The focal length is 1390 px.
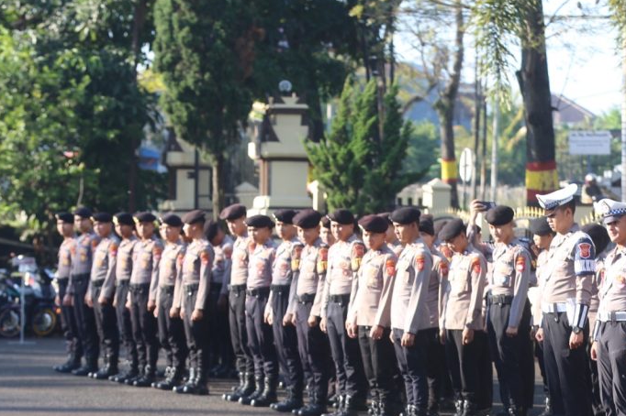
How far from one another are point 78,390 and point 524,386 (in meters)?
5.52

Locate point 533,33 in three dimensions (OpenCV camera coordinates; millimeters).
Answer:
(3168, -2510, 19970)

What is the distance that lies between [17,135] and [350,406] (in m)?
18.7

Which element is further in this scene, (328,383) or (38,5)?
(38,5)

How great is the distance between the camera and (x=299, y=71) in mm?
33828

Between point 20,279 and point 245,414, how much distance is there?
12425 mm

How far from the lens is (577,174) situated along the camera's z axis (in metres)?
74.8

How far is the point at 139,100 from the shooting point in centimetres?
3203

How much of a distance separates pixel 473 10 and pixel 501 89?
123cm

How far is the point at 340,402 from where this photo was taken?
13.1 m

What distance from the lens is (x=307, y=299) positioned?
1378 cm

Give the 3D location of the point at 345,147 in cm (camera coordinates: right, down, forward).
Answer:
(61, -112, 2589)

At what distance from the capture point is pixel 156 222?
690 inches

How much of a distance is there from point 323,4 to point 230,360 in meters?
18.8

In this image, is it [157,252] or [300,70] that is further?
[300,70]

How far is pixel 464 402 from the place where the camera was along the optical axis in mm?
12546

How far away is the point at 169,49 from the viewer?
94.0ft

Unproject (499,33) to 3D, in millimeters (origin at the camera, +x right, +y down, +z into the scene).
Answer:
(2482, -2323, 18496)

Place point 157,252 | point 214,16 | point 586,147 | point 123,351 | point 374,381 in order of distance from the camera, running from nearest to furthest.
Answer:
point 374,381
point 157,252
point 123,351
point 214,16
point 586,147

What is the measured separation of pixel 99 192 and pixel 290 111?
6.11 meters

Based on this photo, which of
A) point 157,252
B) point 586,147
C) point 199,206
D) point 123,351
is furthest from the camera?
point 586,147

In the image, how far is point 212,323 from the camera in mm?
16366
